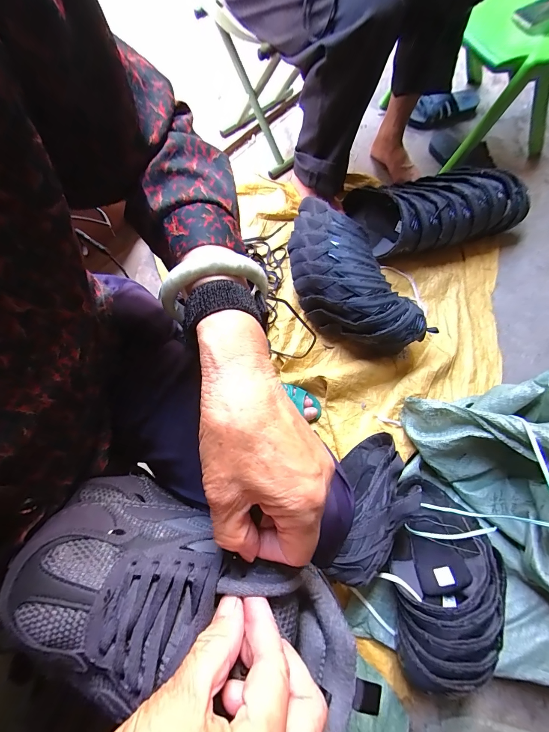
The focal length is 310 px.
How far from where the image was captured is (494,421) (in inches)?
22.89

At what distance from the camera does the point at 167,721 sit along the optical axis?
131 millimetres

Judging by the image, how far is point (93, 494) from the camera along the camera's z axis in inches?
10.01

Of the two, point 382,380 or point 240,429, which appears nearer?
point 240,429

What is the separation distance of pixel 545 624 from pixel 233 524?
73.1 cm

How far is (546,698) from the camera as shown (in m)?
0.576

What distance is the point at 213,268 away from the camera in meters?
0.190

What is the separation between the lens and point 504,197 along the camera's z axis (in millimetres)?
760

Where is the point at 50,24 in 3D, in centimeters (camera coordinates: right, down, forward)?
(-10.9, -16.6, 15.1)

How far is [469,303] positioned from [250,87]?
2.618 feet

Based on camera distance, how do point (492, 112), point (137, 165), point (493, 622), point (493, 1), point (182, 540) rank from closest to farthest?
point (137, 165) → point (182, 540) → point (493, 622) → point (493, 1) → point (492, 112)

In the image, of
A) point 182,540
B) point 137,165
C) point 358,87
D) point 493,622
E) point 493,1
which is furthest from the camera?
point 493,1

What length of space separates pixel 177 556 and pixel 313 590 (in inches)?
3.93

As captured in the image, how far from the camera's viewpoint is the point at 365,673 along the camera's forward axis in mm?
566

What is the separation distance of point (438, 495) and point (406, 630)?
243mm

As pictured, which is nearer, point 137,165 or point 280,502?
point 280,502

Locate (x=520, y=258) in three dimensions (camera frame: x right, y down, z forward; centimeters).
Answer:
(67.4, -29.3, 85.1)

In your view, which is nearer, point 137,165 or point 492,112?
point 137,165

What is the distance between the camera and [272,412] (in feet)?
0.576

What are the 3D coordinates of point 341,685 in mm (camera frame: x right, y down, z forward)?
(42, 198, 193)

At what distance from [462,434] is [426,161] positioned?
839 millimetres

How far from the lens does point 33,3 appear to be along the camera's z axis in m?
0.144

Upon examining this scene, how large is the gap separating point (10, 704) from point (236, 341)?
0.908 metres
